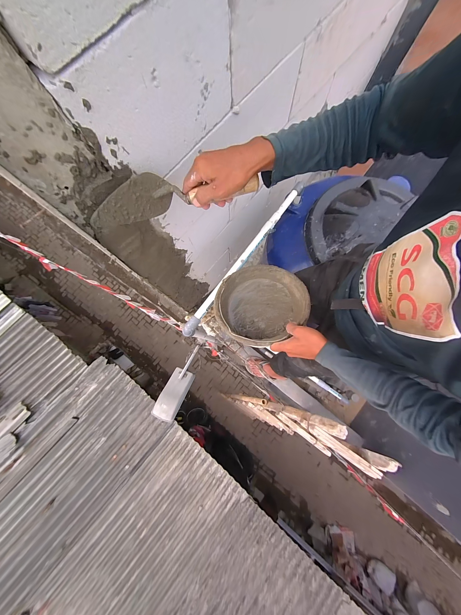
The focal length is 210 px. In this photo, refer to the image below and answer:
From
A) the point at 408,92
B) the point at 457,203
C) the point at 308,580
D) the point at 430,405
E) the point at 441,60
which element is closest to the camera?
the point at 457,203

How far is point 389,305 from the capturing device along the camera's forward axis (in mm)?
301

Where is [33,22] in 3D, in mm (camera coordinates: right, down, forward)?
(-191, -276, 199)

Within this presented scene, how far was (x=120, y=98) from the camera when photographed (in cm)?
29.1

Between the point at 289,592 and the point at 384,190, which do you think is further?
the point at 289,592

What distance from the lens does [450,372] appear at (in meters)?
0.215

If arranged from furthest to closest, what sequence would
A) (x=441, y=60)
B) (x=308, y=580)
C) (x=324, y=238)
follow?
(x=308, y=580)
(x=324, y=238)
(x=441, y=60)

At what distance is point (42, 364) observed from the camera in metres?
2.088

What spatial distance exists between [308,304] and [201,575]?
2488mm

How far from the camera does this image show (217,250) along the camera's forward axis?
38.44 inches

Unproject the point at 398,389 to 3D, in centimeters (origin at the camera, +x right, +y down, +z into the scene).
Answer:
(28.3, 13.9, 34.7)

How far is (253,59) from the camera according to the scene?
0.415 m

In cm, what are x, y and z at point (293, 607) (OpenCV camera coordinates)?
(48.9, 234.4, 160.5)

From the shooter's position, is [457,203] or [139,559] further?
[139,559]

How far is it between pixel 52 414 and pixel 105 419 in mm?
467

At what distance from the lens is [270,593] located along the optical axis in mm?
1602

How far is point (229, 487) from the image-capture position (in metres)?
1.877

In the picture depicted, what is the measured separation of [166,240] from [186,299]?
0.477 metres

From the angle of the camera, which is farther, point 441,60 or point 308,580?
point 308,580

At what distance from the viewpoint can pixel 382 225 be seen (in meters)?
0.641

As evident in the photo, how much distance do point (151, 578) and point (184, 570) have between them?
26.4 cm

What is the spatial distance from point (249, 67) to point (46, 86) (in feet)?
1.276

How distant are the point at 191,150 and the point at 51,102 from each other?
0.823 feet
